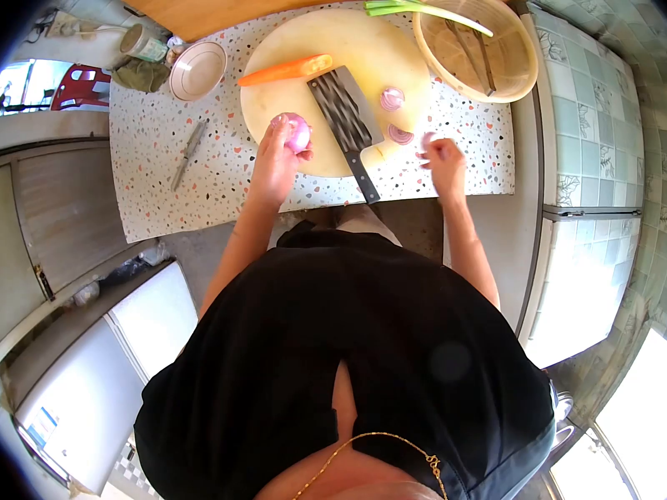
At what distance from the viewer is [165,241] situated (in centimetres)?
138.5

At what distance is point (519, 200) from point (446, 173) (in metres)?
0.389

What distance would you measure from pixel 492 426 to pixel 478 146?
62.0 centimetres

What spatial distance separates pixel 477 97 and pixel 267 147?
0.418m

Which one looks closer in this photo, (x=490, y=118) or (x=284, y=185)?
(x=284, y=185)

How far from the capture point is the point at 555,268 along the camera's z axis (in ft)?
1.610

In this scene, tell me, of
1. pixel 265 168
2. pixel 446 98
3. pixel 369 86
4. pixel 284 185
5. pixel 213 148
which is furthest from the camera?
pixel 213 148

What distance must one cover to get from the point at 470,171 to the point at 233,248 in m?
0.564

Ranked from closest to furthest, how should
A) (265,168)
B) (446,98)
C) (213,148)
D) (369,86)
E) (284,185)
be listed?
(265,168) < (284,185) < (369,86) < (446,98) < (213,148)

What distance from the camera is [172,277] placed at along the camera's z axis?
4.109 ft

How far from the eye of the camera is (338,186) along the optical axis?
0.593 m

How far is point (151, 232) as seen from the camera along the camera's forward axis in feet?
2.090

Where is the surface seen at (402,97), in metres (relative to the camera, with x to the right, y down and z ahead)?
(0.140, -0.319, 0.454)

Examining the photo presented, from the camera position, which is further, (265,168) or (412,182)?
(412,182)

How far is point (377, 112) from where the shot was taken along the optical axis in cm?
46.9

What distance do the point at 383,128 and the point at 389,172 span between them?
120mm

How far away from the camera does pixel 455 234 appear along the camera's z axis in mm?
390

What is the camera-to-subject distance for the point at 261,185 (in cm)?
34.3

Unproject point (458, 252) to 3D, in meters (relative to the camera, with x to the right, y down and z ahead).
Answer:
(0.208, 0.004, 0.391)

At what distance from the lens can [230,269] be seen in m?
0.355

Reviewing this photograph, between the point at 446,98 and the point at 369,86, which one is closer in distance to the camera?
the point at 369,86

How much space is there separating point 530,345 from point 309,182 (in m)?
0.815

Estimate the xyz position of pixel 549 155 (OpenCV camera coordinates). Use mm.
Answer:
(514, -232, 421)
